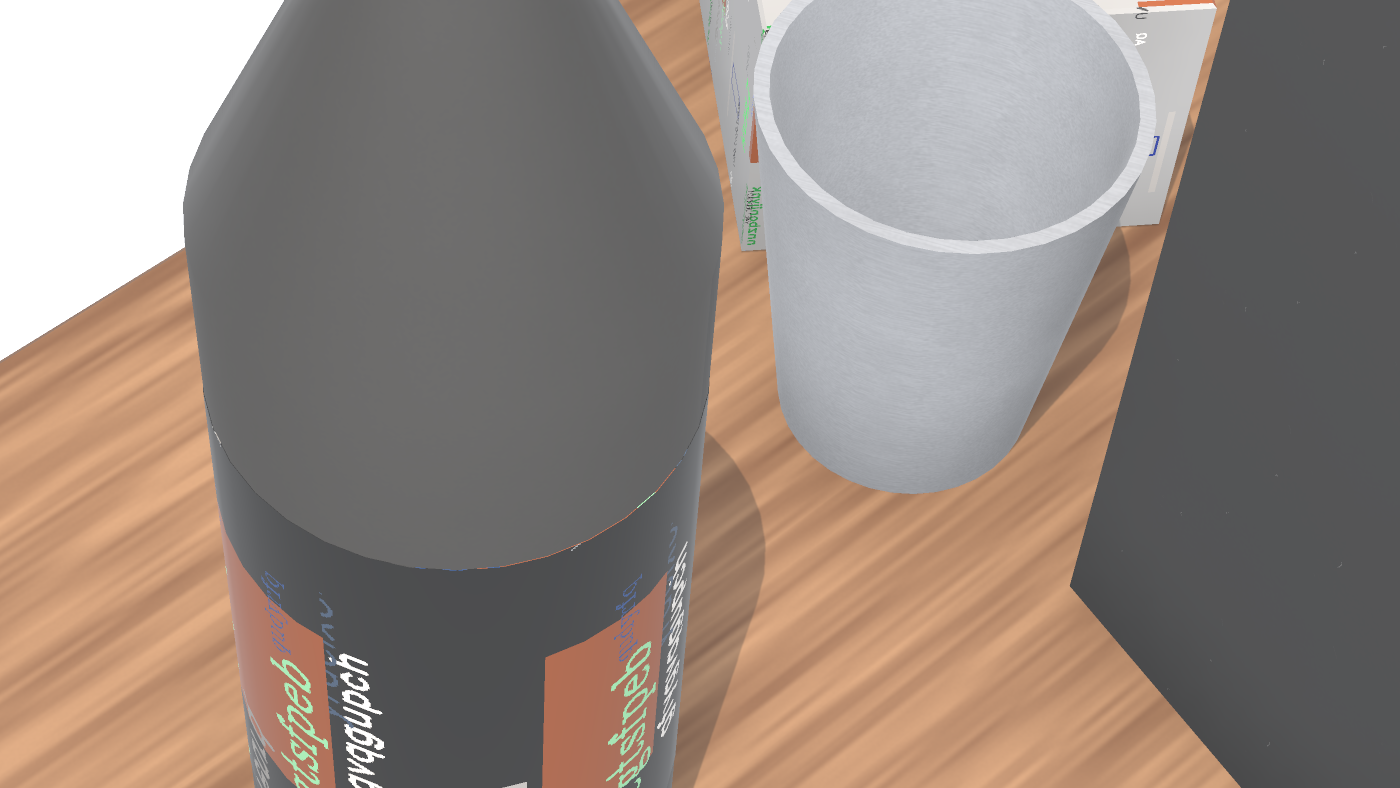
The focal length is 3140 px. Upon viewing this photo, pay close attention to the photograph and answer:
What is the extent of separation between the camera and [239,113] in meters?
0.422

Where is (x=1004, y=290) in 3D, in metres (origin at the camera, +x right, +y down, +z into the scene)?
(0.056, -0.019, 0.575)

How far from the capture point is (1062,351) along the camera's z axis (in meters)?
0.667

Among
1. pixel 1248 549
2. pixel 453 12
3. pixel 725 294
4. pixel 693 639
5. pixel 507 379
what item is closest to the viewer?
pixel 453 12

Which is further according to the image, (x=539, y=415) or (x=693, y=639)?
(x=693, y=639)

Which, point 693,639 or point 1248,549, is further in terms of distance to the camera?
point 693,639

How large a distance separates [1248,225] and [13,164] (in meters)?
1.429

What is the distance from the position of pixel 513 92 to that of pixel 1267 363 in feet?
0.599

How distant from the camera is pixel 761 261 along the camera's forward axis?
67.7cm

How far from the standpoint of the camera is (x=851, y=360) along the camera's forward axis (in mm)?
604

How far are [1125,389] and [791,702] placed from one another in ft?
0.305

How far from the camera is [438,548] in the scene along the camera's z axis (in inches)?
17.49

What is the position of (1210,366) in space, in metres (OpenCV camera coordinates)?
(0.089, -0.005, 0.547)

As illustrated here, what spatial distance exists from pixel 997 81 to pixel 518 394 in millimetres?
228

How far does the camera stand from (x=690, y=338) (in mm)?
438

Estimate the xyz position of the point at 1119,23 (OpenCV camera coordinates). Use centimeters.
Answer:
(8.5, -7.5, 63.2)

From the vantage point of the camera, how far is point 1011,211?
64.1cm

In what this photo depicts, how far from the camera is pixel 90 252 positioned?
5.963 feet

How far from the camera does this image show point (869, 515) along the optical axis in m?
0.639

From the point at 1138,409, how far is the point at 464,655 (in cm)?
16.2

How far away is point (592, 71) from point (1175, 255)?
0.549 ft

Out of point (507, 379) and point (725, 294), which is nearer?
point (507, 379)

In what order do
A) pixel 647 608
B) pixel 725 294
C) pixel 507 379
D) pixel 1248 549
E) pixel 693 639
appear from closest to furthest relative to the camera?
pixel 507 379, pixel 647 608, pixel 1248 549, pixel 693 639, pixel 725 294
